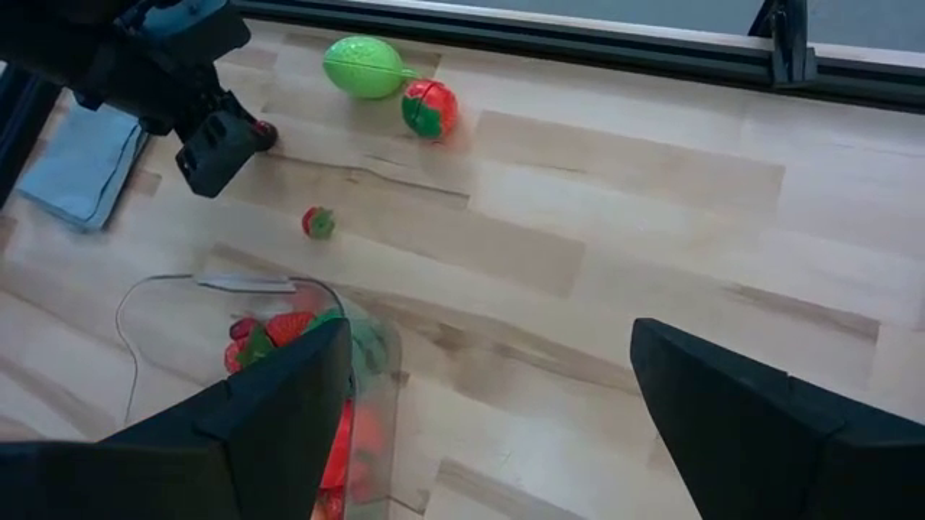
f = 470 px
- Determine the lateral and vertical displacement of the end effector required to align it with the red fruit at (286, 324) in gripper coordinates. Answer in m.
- It's 0.143 metres left and 0.118 metres down in the gripper's frame.
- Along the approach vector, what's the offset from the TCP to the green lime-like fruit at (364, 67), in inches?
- It's 12.4 inches.
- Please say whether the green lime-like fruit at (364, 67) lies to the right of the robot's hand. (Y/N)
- N.
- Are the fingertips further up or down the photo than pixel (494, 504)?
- The fingertips are further up in the photo.
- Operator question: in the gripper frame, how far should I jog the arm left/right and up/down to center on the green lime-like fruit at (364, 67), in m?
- You'd move 0.089 metres left and 0.067 metres up.
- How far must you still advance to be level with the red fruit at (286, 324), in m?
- 0.223 metres in the pointing direction.
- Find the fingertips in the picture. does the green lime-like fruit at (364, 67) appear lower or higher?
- The green lime-like fruit at (364, 67) is higher in the picture.
